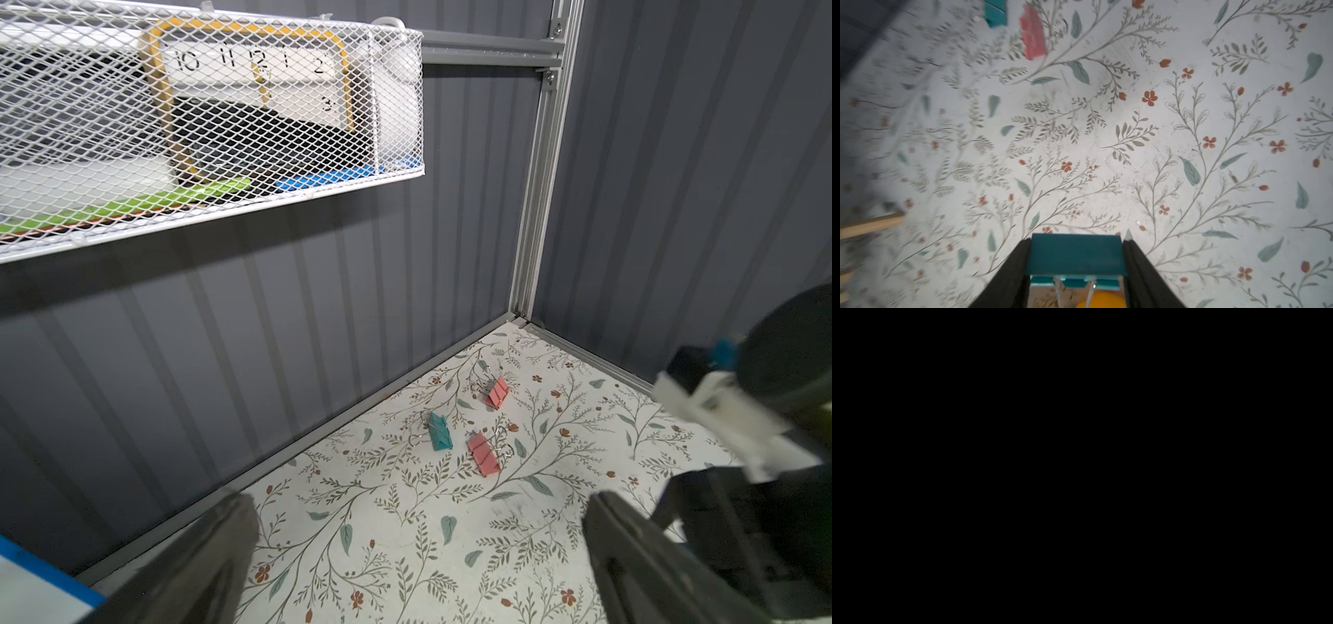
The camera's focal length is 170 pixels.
Q: Please report the distance between the lens and the teal clip at (1076, 257). Use cm. Answer in a sentence.
A: Its depth is about 8.6 cm.
Q: How far should the hand move laterally to line up with the teal clip at (1076, 257) (cm)? Tell me briefly.
A: Best guess: 0.2 cm to the left.
